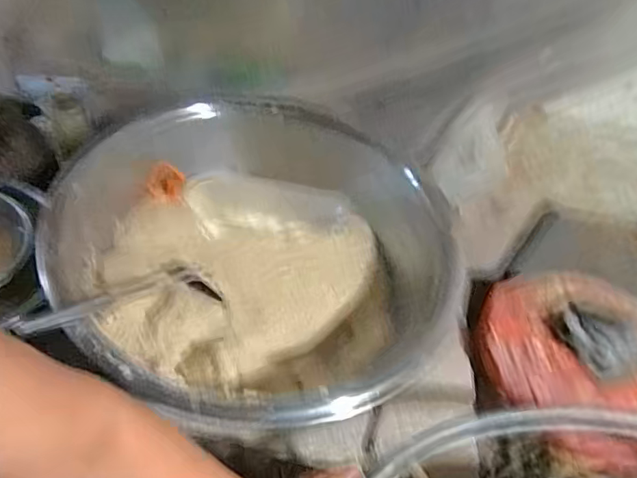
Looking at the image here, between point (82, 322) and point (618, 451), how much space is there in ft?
2.470

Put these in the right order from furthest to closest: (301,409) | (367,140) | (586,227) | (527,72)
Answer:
(586,227)
(367,140)
(527,72)
(301,409)

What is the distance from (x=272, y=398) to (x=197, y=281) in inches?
11.09

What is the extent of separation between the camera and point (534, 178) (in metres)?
1.019

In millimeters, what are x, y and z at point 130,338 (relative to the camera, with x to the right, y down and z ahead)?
(-285, 150, 747)

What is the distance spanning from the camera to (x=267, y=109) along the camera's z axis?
960 mm

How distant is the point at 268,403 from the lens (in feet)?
1.929

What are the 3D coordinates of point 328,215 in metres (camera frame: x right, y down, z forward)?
(0.011, -0.041, 0.959)

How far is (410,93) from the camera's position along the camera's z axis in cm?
92.3

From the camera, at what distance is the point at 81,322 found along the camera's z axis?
0.591 metres

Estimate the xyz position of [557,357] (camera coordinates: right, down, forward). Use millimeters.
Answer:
(359, 183, 847)

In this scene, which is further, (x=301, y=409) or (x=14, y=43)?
(x=14, y=43)

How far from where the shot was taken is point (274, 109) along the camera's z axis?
0.961 metres

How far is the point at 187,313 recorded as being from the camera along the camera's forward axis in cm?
79.5

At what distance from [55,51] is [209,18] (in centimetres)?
34.8

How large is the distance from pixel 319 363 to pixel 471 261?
48.3 cm

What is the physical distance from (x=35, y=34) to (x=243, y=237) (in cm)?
57.6

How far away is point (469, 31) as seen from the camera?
0.855 meters

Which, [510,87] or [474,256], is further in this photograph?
[474,256]

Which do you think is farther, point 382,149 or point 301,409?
point 382,149

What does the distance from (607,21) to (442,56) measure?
0.223 metres

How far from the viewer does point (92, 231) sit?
2.643 ft

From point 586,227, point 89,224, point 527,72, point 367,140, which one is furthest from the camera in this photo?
point 586,227
